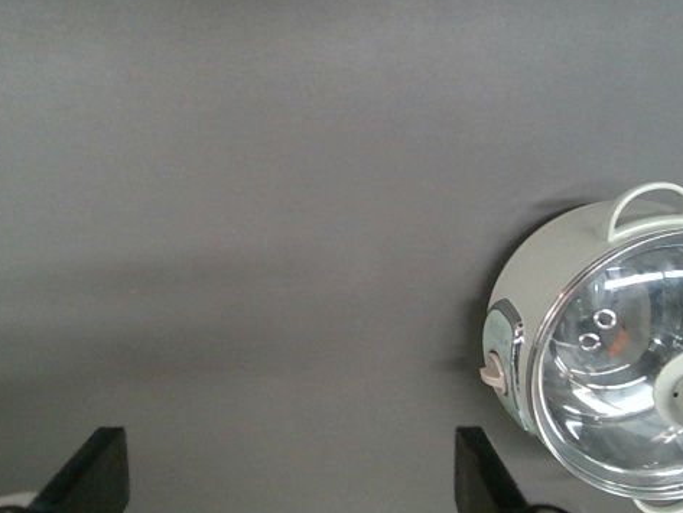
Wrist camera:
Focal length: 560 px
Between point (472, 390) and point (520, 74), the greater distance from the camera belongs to point (472, 390).
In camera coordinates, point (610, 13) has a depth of 51.8 cm.
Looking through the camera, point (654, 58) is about 53.0 cm away.
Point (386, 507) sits 64.9 cm from the camera.
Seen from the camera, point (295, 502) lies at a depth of 64.2 cm.
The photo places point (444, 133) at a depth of 54.0 cm.
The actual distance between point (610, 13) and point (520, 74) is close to 9.5 cm.
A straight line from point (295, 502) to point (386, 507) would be 10.5 cm long.
